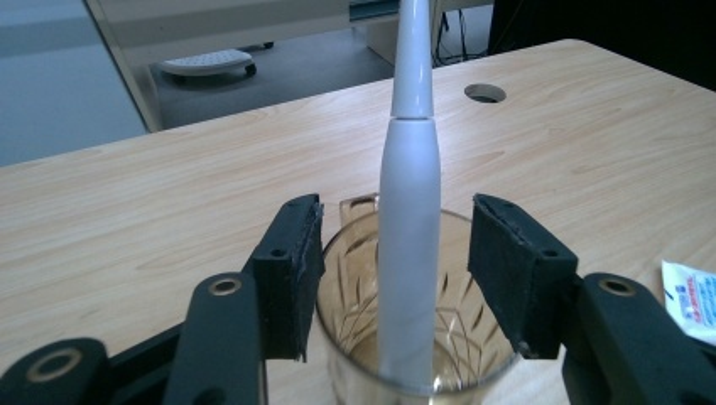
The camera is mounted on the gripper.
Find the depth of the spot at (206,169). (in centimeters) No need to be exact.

34

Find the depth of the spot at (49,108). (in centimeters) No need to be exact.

106

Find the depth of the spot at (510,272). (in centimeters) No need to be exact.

8

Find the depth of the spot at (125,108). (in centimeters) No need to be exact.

115

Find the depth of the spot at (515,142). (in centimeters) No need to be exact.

37

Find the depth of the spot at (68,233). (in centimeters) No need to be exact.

28

